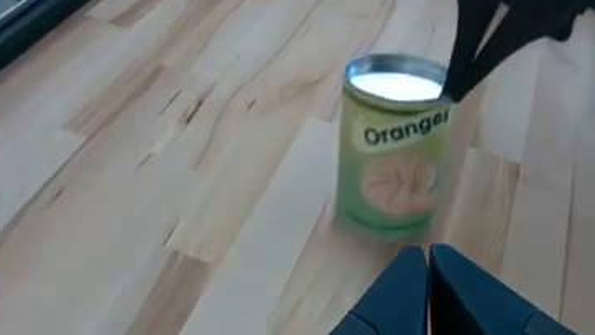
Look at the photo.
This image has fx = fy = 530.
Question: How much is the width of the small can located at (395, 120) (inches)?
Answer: Somewhere near 2.5 inches.

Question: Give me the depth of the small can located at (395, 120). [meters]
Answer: That's 0.294 meters.

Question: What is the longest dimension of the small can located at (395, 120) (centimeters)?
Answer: 12.2 centimeters, roughly.

